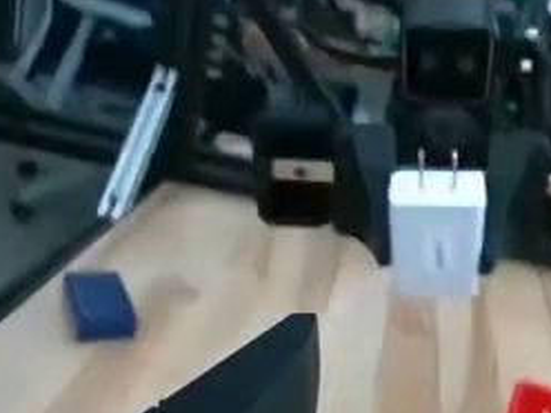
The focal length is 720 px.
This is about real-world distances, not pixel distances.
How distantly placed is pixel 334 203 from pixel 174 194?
36.8cm

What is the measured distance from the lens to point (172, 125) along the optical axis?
2.315 ft

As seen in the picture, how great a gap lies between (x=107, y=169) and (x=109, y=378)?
13.37 inches

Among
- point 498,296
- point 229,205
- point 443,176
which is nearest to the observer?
point 443,176

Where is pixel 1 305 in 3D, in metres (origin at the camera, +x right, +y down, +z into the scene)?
(-0.167, 0.062, 0.489)

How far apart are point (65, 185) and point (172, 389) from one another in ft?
1.032

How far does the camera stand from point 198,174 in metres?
0.727

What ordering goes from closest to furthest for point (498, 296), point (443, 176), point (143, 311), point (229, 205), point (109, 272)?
1. point (443, 176)
2. point (143, 311)
3. point (109, 272)
4. point (498, 296)
5. point (229, 205)

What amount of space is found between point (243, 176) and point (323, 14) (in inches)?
53.69

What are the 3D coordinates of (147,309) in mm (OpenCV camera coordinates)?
(-82, 70, 506)

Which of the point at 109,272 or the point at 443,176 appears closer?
the point at 443,176

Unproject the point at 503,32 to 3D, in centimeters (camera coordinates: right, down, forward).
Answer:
(11.0, -8.4, 33.7)

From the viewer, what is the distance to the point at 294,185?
37.2 centimetres

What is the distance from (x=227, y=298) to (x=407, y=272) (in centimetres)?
26.9

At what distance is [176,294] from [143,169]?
172mm

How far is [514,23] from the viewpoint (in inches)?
13.31

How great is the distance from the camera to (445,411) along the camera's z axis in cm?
44.0

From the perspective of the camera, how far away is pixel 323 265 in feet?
2.007

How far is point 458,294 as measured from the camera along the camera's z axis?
0.937 ft

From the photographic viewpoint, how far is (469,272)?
0.913ft

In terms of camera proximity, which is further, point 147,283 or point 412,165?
point 147,283

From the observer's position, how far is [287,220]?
0.379 meters
